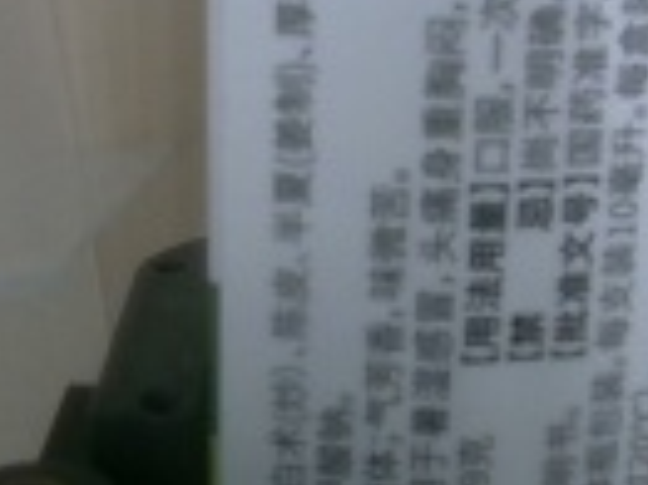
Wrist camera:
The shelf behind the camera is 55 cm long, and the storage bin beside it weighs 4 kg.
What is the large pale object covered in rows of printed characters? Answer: A medicine box
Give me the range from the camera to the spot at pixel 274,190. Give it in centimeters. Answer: 6.2 centimetres
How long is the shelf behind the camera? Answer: The shelf behind the camera is 55 cm long.
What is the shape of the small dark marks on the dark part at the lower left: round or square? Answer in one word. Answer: Round
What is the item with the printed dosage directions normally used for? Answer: It is normally used to hold and protect medicine.
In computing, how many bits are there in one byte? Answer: Eight bits
